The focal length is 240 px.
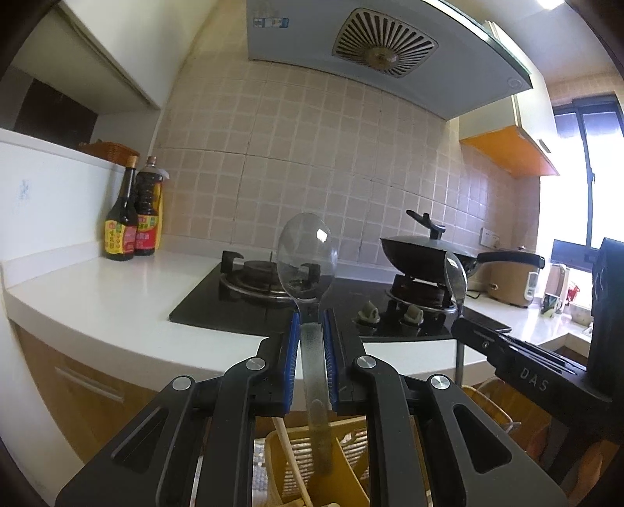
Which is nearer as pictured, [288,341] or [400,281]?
[288,341]

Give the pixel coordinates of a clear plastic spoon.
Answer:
[306,254]

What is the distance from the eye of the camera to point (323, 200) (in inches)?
31.29

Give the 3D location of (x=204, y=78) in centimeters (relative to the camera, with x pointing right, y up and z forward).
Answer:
(-39.2, 65.7, 63.1)

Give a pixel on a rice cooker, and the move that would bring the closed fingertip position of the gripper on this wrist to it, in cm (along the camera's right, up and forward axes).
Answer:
(511, 285), offset (85.3, -8.0, 62.7)

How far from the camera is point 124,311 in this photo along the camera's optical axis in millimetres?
254

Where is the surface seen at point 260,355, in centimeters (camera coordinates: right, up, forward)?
(-2.0, -3.9, 8.9)

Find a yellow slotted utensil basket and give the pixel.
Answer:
[351, 445]

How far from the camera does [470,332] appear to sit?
0.146 metres

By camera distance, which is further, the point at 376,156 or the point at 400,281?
the point at 376,156

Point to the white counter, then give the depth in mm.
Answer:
(117, 304), 264 mm

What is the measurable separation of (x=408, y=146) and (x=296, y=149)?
44.6cm

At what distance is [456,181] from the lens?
888mm

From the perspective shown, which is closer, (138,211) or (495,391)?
(495,391)

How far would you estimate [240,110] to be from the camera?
2.251ft

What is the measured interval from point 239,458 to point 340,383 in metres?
0.041

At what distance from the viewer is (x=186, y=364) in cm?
20.0

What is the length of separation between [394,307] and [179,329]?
0.439 m

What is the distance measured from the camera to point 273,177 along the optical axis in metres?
0.750

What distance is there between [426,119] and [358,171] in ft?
1.418

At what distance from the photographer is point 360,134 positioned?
77.9cm
